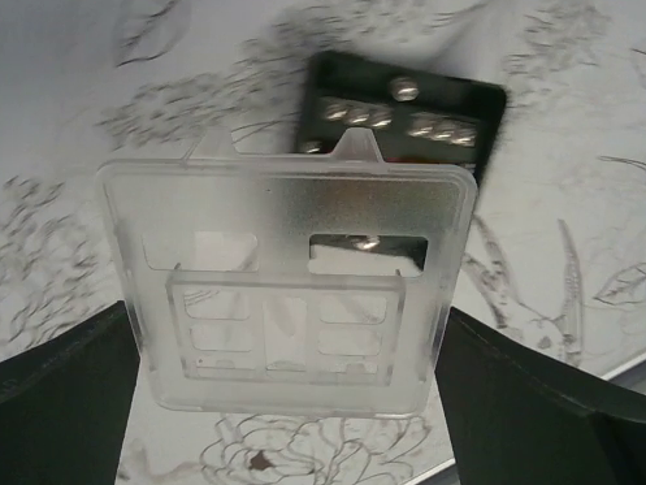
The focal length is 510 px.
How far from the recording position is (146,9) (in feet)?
0.706

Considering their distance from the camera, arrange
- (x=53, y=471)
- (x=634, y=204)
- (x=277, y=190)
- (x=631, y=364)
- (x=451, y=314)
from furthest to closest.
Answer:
(x=631, y=364), (x=634, y=204), (x=451, y=314), (x=277, y=190), (x=53, y=471)

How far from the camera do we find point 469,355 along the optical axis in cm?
11.7

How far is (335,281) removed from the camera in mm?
125

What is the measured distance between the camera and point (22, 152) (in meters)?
0.227

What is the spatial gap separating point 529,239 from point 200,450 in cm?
22.5

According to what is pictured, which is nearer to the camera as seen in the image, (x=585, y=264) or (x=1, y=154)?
(x=1, y=154)

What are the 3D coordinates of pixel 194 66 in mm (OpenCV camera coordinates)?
(-58, -78, 226)

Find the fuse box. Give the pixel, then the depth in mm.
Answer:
(450, 100), 228 mm

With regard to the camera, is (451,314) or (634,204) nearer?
(451,314)

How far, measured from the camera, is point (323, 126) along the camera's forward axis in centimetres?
21.9

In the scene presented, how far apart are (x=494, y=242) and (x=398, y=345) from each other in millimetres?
162

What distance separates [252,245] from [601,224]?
23.7 centimetres

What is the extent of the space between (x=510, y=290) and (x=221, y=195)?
224 millimetres

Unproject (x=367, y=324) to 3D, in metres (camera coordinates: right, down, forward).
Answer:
(0.011, 0.021, 0.133)

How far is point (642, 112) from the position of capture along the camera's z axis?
0.266 metres

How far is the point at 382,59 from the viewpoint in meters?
0.238

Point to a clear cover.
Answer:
(287, 219)

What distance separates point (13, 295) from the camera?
0.249 meters
